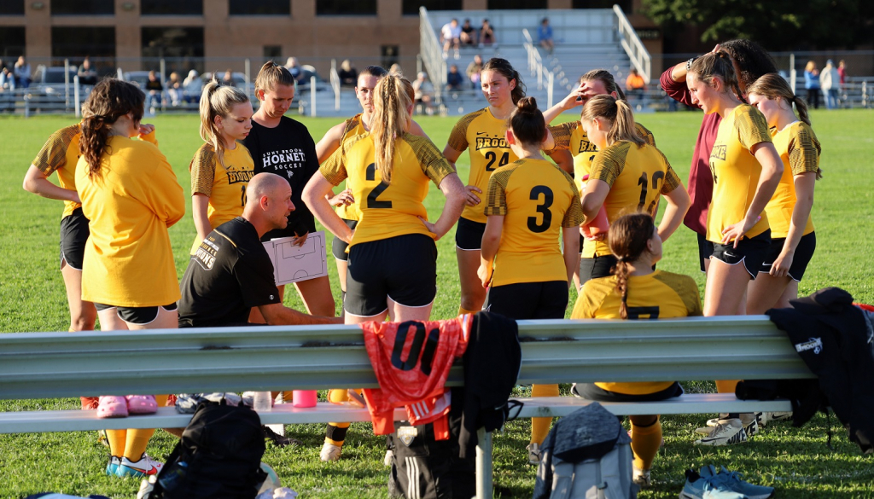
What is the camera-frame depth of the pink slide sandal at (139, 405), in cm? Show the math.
Edges: (127, 405), (158, 405)
Actual span parallel to the image plane ~ 12.7 cm
Span in pixels = 158 - 127 = 31 px
Focal length ~ 1780 px
Depth = focal length * actual span / span in pixels = 1780 * 12.7 / 31 = 729.2 cm
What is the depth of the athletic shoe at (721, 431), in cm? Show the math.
Edges: (694, 443), (746, 435)
Actual span parallel to the image plane ~ 28.4 cm
Span in pixels = sqrt((746 - 694)**2 + (443 - 435)**2) = 53 px
Depth = focal length * actual span / span in pixels = 1780 * 28.4 / 53 = 953.8 cm
